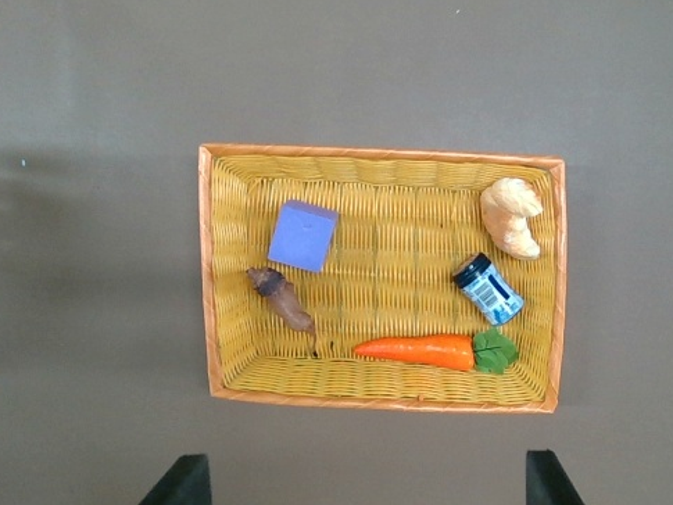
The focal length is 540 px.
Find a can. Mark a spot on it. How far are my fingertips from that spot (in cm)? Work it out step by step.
Where the fingertips would meet: pixel (370, 459), depth ≈ 16.4 cm
Can: pixel (478, 276), depth ≈ 60.6 cm
Forward = object depth − fingertip depth = 60.6 − 16.4 = 44.2 cm
Right of the fingertips ≈ 9.2 cm
Down from the fingertips ≈ -4.6 cm
Total distance = √(forward² + right² + down²) = √(44.2² + 9.2² + (-4.6)²) = 45.4 cm
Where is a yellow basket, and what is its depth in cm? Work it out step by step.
Position in the image: (410, 226)
Opposite edges: (203, 272), (565, 286)
Span in pixels = √((565 − 203)² + (286 − 272)²) = 362 px
Real span ≈ 39.7 cm
Distance = focal length × real span / span in pixels = 540 × 39.7 / 362 = 59.2 cm
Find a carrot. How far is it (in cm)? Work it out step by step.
Position in the image: (450, 351)
Opposite edges: (372, 339), (474, 355)
Span in pixels = √((474 − 372)² + (355 − 339)²) = 103 px
Real span ≈ 12.2 cm
Distance = focal length × real span / span in pixels = 540 × 12.2 / 103 = 64.0 cm
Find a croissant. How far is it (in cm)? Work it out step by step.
Position in the image: (508, 200)
Opposite edges: (511, 178), (511, 254)
Span in pixels = 254 − 178 = 76 px
Real span ≈ 8.6 cm
Distance = focal length × real span / span in pixels = 540 × 8.6 / 76 = 61.1 cm
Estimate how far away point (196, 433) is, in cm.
67.2
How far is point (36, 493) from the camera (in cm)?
68.3
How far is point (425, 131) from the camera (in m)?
0.629
